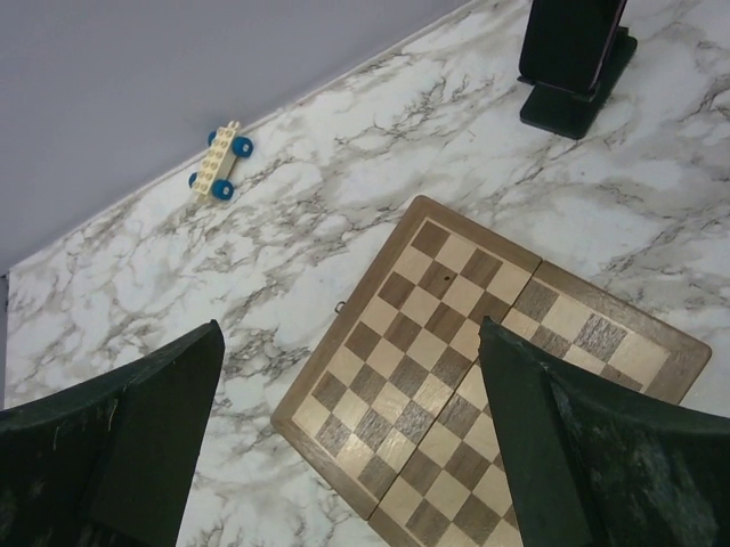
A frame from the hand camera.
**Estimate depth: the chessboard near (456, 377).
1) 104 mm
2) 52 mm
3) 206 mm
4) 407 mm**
4

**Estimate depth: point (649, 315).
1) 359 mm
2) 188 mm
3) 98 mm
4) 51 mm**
1

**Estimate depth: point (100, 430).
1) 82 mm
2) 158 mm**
1

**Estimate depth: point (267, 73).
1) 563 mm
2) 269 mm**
1

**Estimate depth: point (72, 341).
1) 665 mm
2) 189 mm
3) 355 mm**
1

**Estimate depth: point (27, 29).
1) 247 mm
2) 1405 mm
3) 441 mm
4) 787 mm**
3

